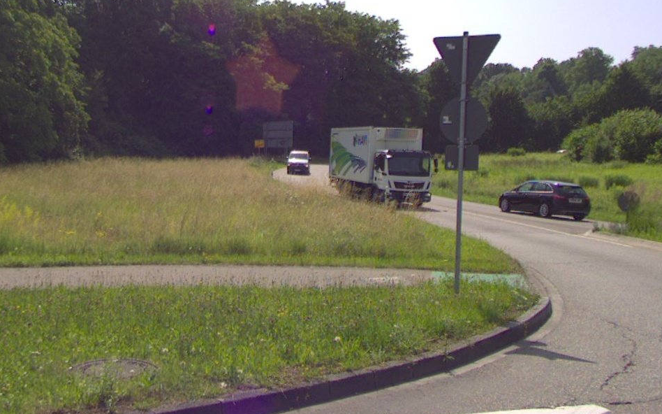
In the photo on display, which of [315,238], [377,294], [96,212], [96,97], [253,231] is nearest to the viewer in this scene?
[377,294]

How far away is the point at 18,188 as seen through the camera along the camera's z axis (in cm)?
2926

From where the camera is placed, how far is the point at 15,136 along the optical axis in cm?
4573

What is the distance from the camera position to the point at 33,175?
110 feet

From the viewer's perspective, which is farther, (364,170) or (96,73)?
(96,73)

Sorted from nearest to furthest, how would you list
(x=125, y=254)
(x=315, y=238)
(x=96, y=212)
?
(x=125, y=254)
(x=315, y=238)
(x=96, y=212)

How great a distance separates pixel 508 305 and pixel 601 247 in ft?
33.7

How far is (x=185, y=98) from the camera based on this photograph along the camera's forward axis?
77.1 m

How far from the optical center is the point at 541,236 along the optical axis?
20.5 m

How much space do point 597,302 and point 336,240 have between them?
5.48 metres

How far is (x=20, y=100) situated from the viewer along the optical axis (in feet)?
148

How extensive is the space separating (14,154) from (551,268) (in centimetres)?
4392

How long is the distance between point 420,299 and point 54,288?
481 centimetres

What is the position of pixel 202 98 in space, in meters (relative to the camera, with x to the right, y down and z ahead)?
(-14.76, -11.95, 78.04)

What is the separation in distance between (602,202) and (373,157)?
10890mm

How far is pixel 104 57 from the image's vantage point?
73.6 metres

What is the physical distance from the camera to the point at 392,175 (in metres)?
31.7

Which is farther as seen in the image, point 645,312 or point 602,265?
point 602,265

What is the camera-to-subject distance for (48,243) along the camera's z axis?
1340 centimetres

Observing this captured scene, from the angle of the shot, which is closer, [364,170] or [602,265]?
[602,265]

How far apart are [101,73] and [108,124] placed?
5.97m

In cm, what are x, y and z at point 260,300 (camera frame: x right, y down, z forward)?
(-87, 110, 847)

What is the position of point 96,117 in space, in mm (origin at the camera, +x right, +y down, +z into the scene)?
(-24832, -9102, 70482)
